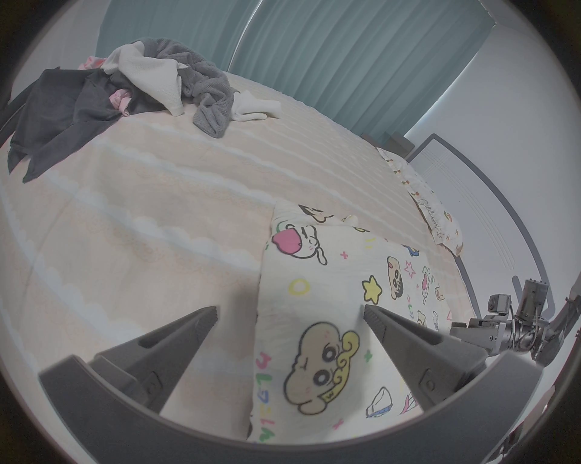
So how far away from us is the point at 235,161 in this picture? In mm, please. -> ~189 millimetres.
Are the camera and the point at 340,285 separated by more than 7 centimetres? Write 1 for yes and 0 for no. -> 1
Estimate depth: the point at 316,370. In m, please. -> ~0.060 metres.
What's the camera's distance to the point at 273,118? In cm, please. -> ~36.2 centimetres.
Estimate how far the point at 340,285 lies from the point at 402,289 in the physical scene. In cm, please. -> ~9.4 centimetres.
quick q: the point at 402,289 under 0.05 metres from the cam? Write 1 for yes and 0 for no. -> 0
